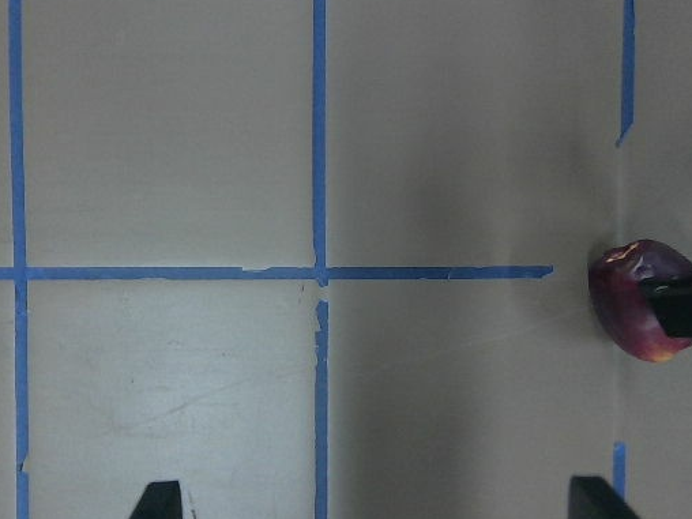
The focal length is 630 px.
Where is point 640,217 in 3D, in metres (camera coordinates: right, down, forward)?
(0.235, -0.034, 0.513)

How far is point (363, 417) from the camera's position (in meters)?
0.508

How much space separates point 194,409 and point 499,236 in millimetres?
281

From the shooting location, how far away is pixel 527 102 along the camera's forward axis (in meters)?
0.507

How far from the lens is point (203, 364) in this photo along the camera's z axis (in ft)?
1.647

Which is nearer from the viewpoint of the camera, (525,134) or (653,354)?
(653,354)

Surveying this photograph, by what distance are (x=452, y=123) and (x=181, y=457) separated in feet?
1.129

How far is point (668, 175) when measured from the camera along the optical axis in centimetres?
51.3

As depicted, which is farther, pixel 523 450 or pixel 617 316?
pixel 523 450

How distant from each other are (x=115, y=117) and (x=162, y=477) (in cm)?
29.0

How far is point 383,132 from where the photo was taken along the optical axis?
0.504m

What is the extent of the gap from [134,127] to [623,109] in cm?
38.8

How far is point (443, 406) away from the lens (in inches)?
20.07

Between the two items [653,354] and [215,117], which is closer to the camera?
[653,354]

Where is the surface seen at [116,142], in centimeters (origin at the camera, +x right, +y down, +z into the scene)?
(-18.2, -9.3, 49.6)

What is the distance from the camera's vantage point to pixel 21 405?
0.497 m

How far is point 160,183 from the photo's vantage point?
49.8cm

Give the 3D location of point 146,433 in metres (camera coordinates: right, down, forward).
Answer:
(-0.161, 0.140, 0.501)

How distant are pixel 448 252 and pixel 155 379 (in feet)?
0.838

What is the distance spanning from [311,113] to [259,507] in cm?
31.9

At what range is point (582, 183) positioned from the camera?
0.510 meters
